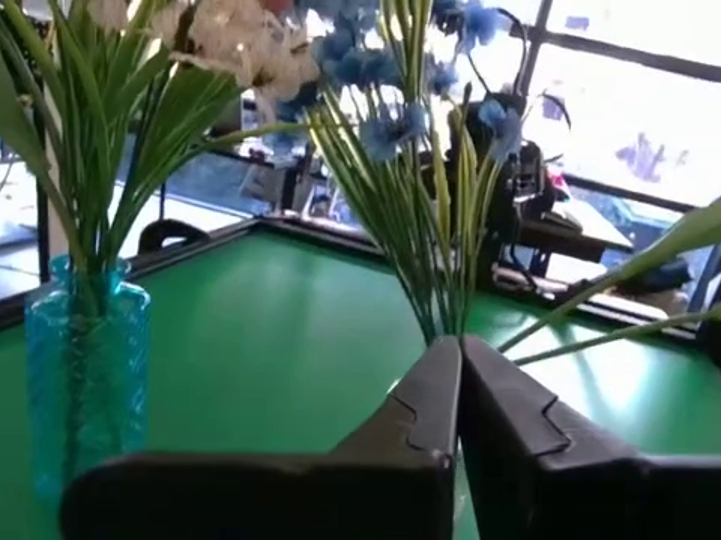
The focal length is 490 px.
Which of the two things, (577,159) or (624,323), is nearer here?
(624,323)

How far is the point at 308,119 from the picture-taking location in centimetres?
25.4

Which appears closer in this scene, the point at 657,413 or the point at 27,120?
the point at 27,120

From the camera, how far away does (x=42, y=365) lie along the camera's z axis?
0.272 m

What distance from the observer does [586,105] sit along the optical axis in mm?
3267

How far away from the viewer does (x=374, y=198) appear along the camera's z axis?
0.876 feet

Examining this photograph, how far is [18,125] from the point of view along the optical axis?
0.786 ft

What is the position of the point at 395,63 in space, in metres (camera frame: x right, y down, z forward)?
(0.018, -0.103, 0.243)

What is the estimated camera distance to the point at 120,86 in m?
0.228

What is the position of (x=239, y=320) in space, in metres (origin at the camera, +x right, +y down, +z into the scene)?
(-0.129, 0.055, 0.545)

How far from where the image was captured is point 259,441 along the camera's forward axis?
1.215ft

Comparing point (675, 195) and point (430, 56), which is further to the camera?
point (675, 195)

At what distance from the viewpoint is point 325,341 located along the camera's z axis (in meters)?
0.534

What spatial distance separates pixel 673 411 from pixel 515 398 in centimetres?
57.8

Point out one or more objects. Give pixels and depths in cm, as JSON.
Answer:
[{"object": "teal vase", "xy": [80, 377], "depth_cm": 27.3}]

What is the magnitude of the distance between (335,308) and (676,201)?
3.433 metres

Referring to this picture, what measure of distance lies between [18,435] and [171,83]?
262 millimetres

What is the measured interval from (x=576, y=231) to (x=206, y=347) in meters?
0.935
